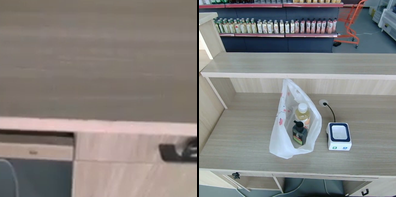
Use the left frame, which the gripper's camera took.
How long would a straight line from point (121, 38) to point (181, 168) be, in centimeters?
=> roughly 22.8 cm
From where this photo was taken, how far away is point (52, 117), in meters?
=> roughly 0.445 m
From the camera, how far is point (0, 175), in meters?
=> roughly 1.108 m
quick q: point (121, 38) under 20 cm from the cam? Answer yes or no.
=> no
